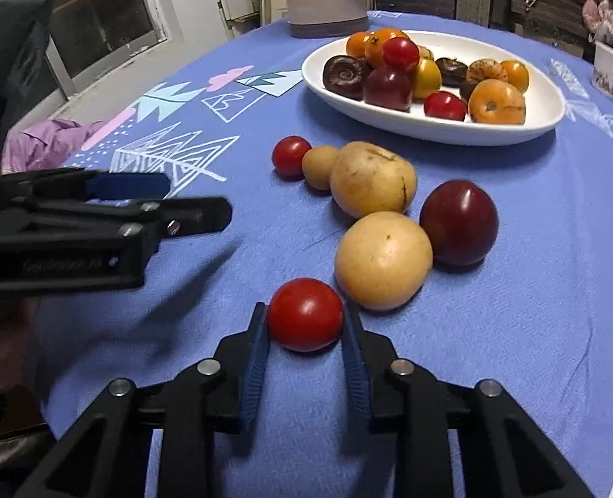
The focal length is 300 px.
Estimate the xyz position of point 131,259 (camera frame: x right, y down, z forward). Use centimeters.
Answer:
(-5.4, 0.3, 7.9)

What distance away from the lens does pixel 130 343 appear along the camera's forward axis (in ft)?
0.442

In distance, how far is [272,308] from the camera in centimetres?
11.5

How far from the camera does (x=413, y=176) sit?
5.44 inches

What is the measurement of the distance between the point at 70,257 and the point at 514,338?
176 millimetres

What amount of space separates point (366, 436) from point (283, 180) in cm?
15.9

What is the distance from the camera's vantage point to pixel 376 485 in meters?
0.083

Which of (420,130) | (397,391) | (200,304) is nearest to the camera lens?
(397,391)

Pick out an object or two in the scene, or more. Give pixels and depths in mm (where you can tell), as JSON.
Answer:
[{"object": "red tomato", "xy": [305, 314], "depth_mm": 107}, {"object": "paper cup", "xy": [609, 69]}, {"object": "white oval dish", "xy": [544, 115]}]

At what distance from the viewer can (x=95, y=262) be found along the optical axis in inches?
2.98

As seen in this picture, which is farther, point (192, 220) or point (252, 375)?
point (192, 220)

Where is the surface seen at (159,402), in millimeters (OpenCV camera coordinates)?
(-42, 44, 69)

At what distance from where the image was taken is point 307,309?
4.23 inches

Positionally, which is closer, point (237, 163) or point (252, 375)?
point (252, 375)

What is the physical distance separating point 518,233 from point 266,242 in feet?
0.483

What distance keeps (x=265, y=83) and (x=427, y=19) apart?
45.6 centimetres

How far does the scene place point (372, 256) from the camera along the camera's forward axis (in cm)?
11.4

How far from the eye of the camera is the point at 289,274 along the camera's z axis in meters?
0.150
